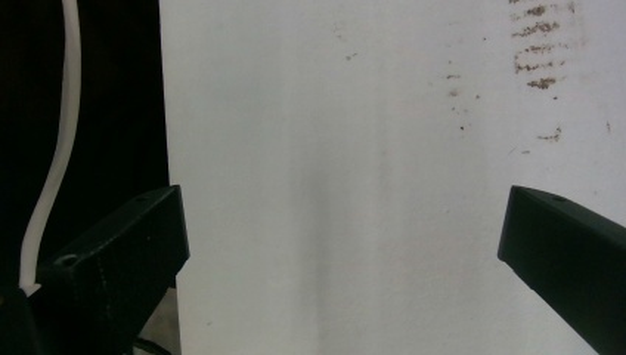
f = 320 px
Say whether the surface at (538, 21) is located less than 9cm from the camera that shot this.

No

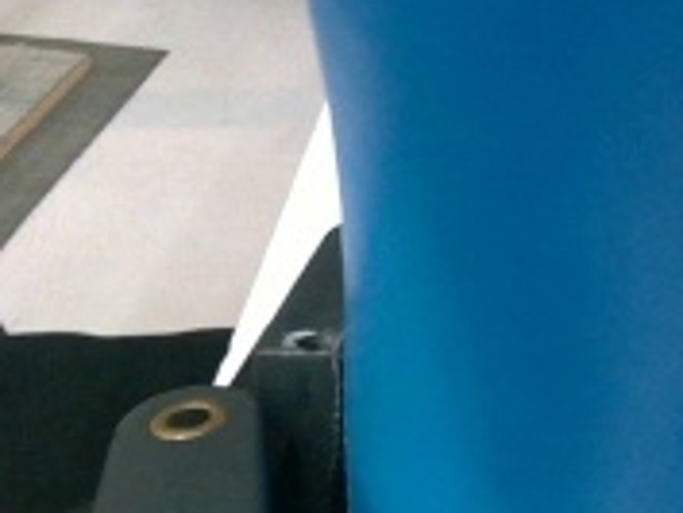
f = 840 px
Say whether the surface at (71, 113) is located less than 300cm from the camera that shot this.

Yes

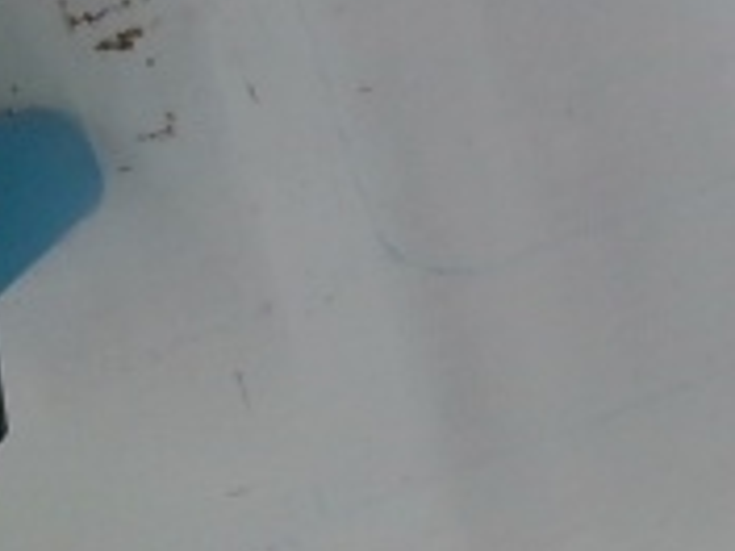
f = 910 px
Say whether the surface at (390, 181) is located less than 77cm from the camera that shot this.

Yes

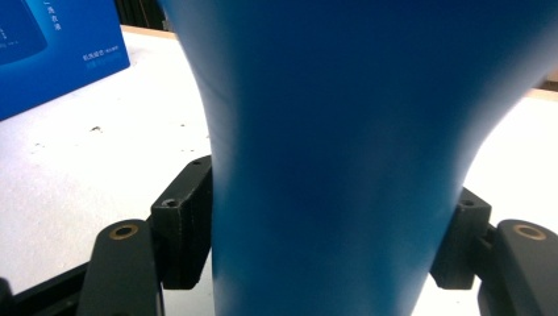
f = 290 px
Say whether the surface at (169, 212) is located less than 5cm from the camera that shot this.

No

